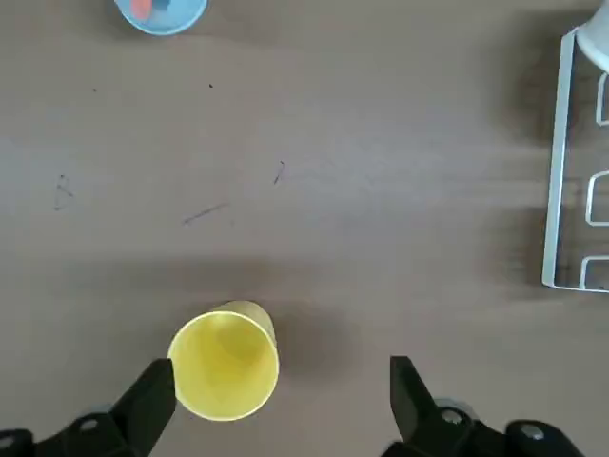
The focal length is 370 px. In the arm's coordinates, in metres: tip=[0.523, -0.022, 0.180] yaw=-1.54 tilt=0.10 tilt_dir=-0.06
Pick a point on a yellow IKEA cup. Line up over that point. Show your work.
Yellow IKEA cup: pixel (223, 354)
Spot straight below the gripper: (295, 289)
Error right in the picture ≈ -0.063 m
Error up in the picture ≈ -0.055 m
Picture right, in the arm's axes = (cos(yaw), sin(yaw)) = (cos(-1.54), sin(-1.54)) = (0.031, -1.000)
Picture up, in the arm's axes = (-sin(yaw), cos(yaw)) = (1.000, 0.031)
Move = error right * picture right + error up * picture up = -0.063 * (0.031, -1.000) + (-0.055) * (1.000, 0.031) = (-0.057, 0.061) m
New position = tip + move = (0.523, -0.022) + (-0.057, 0.061) = (0.466, 0.039) m
Distance to move = sqrt((-0.057)^2 + 0.061^2) = 0.083 m
Lined up to begin with (within 0.02 m)? 0.083 >= 0.02, so no
